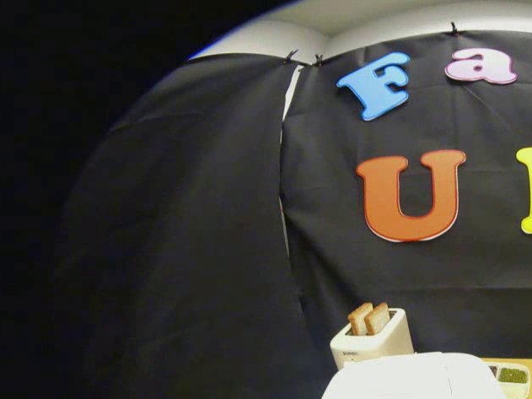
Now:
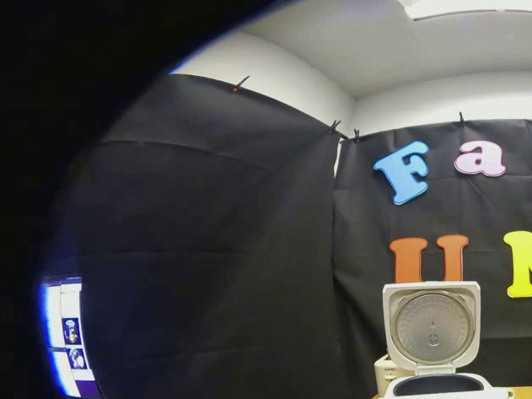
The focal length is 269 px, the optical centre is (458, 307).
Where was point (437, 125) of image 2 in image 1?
[421, 36]
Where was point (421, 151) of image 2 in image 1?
[399, 61]
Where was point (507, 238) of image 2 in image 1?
[521, 155]
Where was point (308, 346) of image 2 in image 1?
[265, 312]
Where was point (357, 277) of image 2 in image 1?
[314, 212]
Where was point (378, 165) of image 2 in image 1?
[343, 82]
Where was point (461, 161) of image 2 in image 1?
[454, 68]
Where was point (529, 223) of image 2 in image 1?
out of view
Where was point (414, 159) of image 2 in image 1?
[390, 69]
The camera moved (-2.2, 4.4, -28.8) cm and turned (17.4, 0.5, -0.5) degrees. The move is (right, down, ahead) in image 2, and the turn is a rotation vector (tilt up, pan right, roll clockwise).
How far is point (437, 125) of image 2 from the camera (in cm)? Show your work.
In image 1: (421, 36)
Lens distortion: too large to triangulate
Depth ~ 105.4 cm
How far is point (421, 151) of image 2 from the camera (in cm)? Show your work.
In image 1: (399, 61)
Lens distortion: too large to triangulate
Depth ~ 106.1 cm
